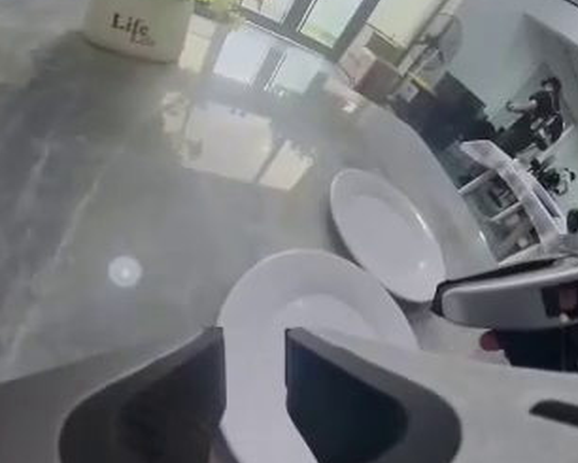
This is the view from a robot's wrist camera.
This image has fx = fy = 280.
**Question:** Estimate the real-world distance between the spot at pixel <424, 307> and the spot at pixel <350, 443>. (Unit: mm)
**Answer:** about 215mm

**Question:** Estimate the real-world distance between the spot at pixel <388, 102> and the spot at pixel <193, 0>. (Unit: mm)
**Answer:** about 3768mm

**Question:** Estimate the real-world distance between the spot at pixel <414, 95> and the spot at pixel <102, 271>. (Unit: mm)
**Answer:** about 4039mm

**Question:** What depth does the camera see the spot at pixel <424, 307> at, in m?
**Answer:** about 0.262m

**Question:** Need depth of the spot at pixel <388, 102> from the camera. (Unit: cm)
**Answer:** about 342.9cm

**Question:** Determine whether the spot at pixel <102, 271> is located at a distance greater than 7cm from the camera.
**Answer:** yes

